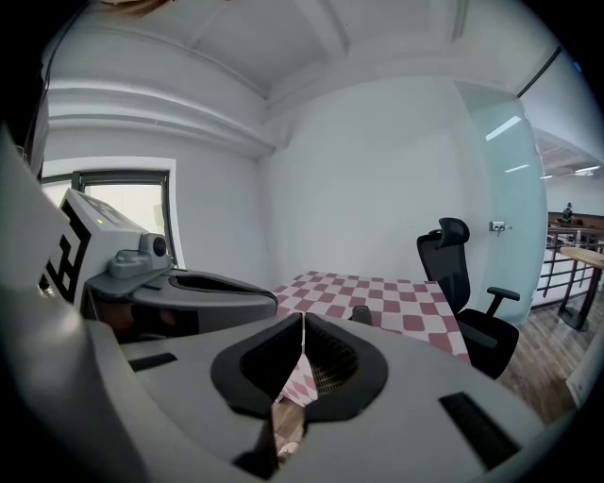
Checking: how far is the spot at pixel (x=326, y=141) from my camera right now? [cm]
The depth is 123.5 cm.
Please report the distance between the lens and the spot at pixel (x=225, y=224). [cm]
Roughly 135.9 cm from the viewpoint.
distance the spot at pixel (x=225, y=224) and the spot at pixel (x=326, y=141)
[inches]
Around 52.2 in.
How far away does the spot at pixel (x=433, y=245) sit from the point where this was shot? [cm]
The camera is 66.0 cm from the spot at pixel (x=433, y=245).
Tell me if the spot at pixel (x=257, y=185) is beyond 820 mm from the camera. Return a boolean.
True
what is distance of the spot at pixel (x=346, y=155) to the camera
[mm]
Its depth is about 1179 mm.
